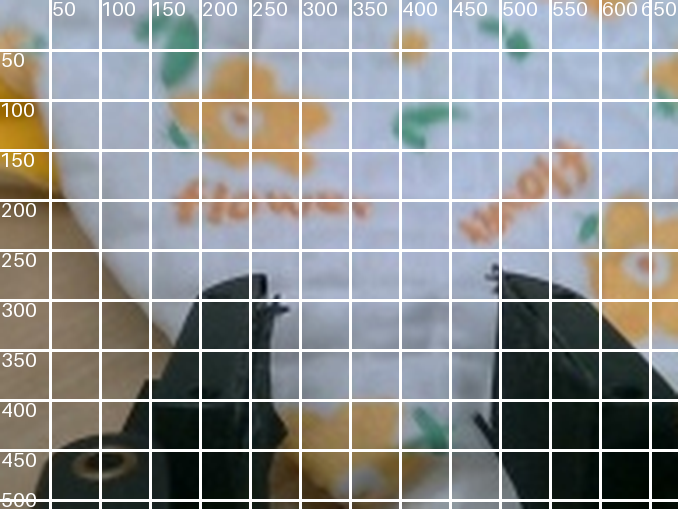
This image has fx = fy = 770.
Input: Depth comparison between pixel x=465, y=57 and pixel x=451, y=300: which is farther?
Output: Of pixel x=465, y=57 and pixel x=451, y=300, the more distant from the viewpoint is pixel x=465, y=57.
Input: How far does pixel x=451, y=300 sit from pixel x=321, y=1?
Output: Between pixel x=321, y=1 and pixel x=451, y=300, the distance is 0.077 m.
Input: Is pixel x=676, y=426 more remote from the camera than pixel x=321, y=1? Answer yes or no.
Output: no
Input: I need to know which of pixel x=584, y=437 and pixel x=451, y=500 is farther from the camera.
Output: Between pixel x=584, y=437 and pixel x=451, y=500, the greater distance from the camera belongs to pixel x=451, y=500.
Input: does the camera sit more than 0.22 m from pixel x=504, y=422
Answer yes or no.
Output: no
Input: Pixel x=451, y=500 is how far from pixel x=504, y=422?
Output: The real-world distance between pixel x=504, y=422 and pixel x=451, y=500 is approximately 0.021 m.
